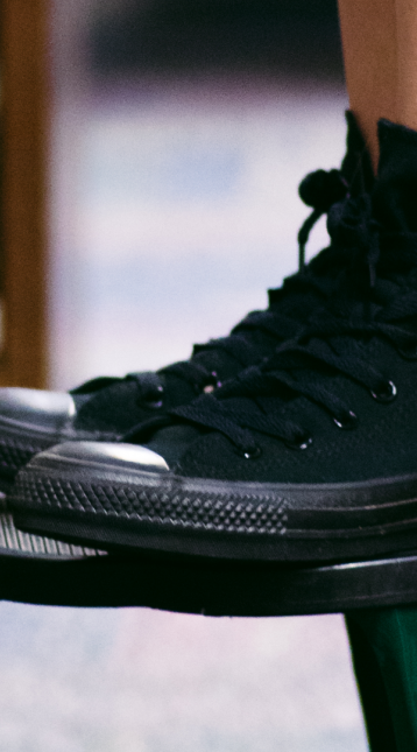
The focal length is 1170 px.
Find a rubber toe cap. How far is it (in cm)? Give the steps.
Position in the image: (103, 456)
Edge pixels: (36, 455), (164, 459)
Size in the image = √((164 - 36)² + (459 - 455)²) = 128 px
Physical size ≈ 4.8 cm
Distance = focal length · physical size / size in the image = 1170 · 4.8 / 128 = 43.9 cm
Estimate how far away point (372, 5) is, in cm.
51.2
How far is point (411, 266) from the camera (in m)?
0.474
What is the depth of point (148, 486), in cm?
42.5
